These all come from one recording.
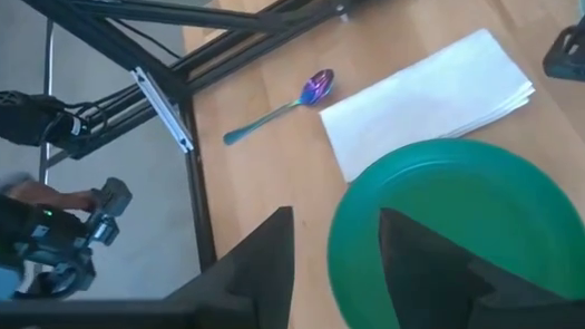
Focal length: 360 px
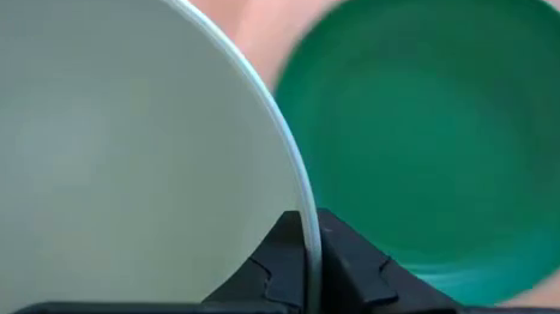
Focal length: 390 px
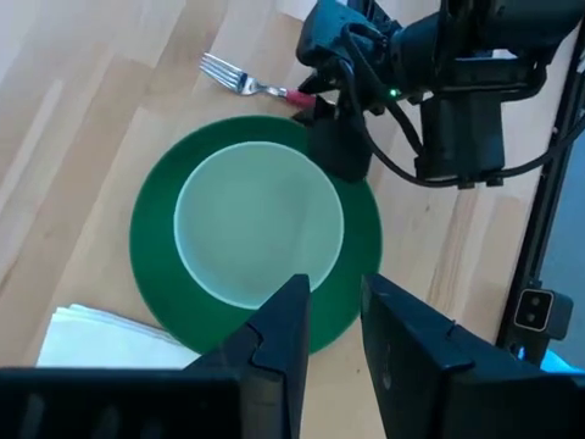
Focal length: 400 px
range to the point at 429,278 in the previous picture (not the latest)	297 mm
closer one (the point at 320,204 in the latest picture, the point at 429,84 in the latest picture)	The point at 429,84 in the latest picture
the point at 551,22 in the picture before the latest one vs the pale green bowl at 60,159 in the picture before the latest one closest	The pale green bowl at 60,159 in the picture before the latest one
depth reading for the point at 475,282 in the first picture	62 mm
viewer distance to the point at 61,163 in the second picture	122 mm
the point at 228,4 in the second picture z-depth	341 mm
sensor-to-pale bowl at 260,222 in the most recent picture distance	421 mm
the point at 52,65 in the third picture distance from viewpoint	429 mm
